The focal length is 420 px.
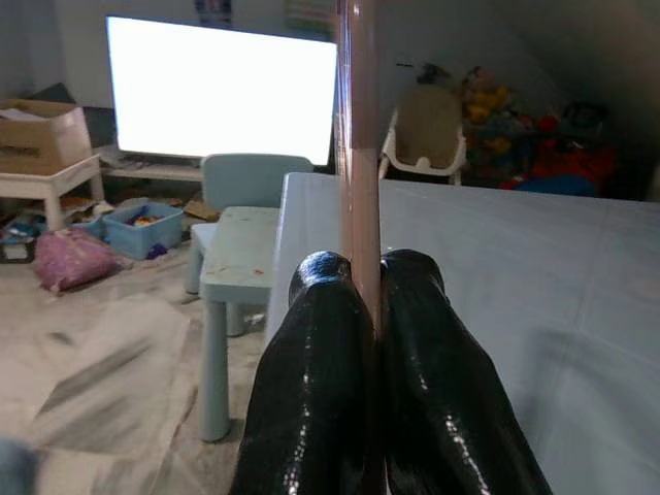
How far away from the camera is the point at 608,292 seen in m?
0.385

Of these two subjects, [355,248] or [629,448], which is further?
[629,448]

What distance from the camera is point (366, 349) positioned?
7.2 cm

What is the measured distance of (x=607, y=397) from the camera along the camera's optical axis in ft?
0.810

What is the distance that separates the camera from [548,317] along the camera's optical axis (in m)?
0.328

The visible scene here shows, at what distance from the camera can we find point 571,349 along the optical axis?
290 mm

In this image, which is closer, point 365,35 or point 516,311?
point 365,35

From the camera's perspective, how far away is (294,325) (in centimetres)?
6.9

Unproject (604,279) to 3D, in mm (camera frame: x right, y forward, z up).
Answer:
(271, 412, -33)

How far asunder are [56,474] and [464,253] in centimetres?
105.1

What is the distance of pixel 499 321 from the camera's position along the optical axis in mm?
314

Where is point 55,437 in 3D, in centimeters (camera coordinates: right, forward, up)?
(-68.6, 102.4, -47.1)

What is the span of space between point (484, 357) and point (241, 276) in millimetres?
873

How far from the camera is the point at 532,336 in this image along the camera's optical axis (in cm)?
30.0

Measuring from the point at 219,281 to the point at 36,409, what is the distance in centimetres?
67.5

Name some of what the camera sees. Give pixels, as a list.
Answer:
- small blue chair (242, 232)

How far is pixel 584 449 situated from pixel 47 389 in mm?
1353

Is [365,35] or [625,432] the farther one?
[625,432]
